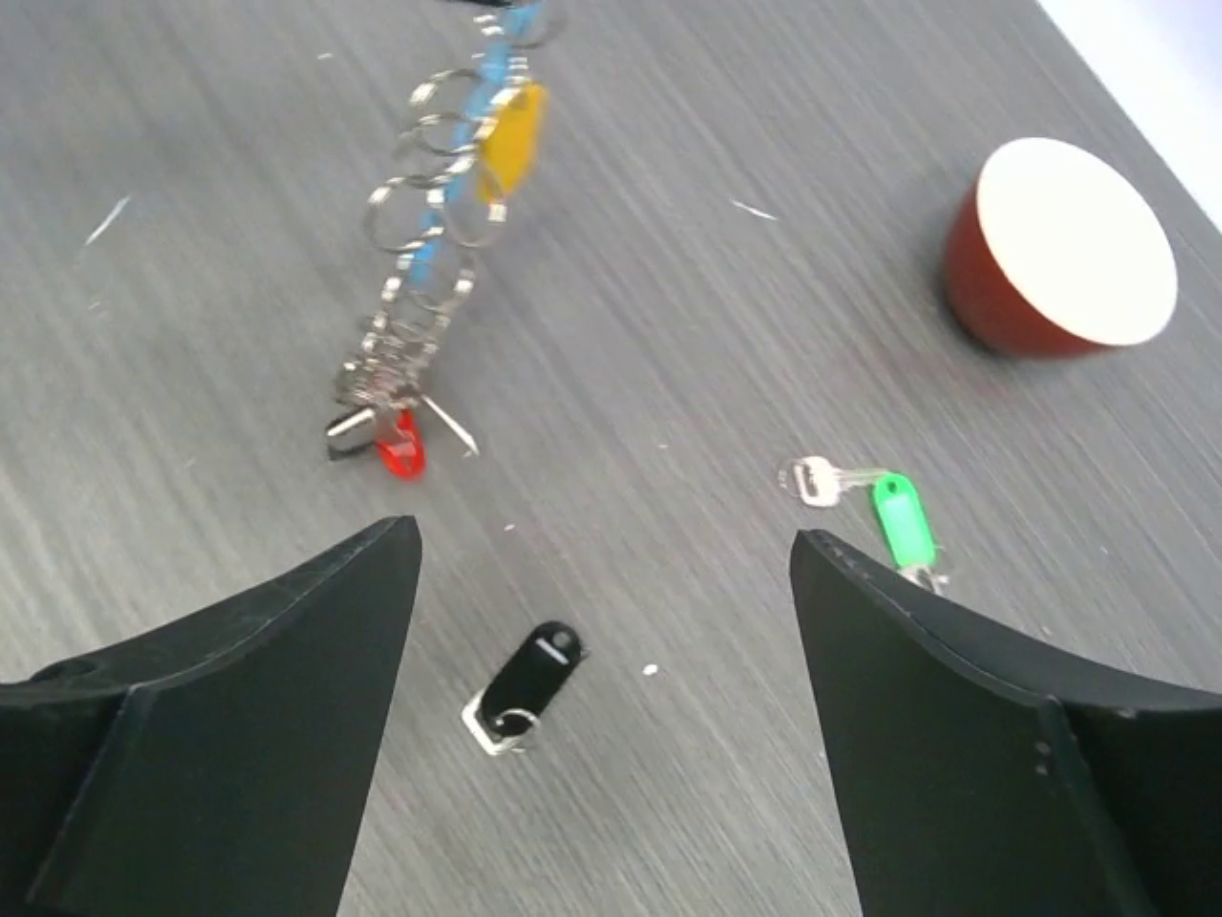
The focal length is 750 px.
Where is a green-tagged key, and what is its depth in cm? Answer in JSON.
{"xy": [898, 501], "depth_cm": 35.1}
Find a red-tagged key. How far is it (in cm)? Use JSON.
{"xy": [405, 457], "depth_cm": 29.7}
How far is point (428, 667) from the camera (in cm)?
27.6
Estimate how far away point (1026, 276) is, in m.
0.346
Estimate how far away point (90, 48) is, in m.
0.313
